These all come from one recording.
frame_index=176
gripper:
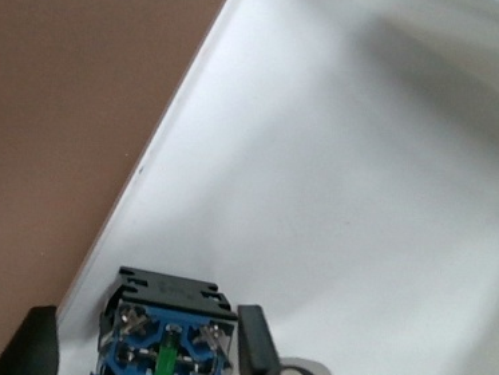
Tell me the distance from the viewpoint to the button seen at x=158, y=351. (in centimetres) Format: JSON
{"answer_cm": 15.7}
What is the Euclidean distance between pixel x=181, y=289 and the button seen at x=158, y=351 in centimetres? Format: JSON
{"answer_cm": 2.0}
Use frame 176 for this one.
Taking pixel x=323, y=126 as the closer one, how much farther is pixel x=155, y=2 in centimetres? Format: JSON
{"answer_cm": 16.8}
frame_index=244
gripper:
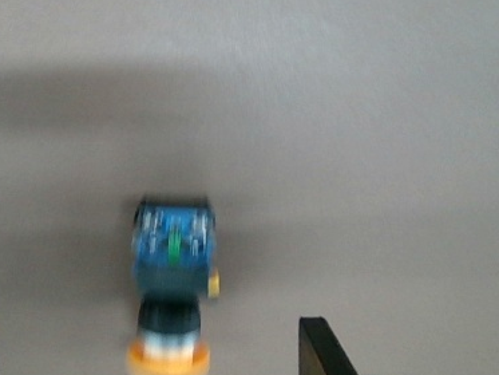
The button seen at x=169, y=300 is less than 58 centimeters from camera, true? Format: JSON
{"answer": true}
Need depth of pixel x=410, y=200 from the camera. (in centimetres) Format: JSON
{"answer_cm": 27.1}
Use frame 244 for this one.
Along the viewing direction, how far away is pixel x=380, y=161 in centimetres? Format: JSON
{"answer_cm": 26.3}
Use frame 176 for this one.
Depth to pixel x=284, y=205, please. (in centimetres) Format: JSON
{"answer_cm": 18.0}
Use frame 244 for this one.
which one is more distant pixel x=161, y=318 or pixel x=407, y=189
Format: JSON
{"answer": "pixel x=407, y=189"}
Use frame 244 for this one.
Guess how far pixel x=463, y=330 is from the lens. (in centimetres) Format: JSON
{"answer_cm": 29.2}
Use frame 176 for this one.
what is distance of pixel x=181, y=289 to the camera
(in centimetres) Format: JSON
{"answer_cm": 16.6}
